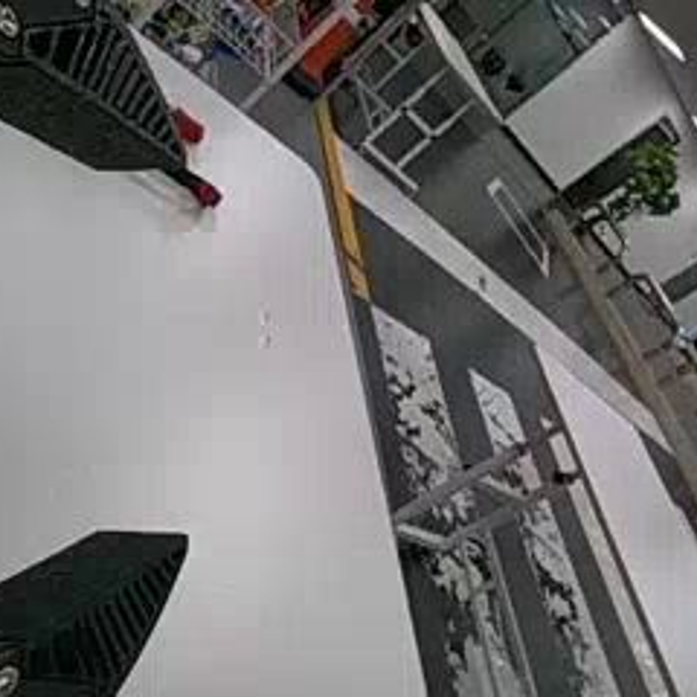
Prompt: I want to know how far the leafy plant at [646, 196] is from the camera. [meters] A rough figure will do.
Response: 7.6

Prompt: Can I get the width of the leafy plant at [646, 196], in meters? A rough figure will do.
Response: 0.6

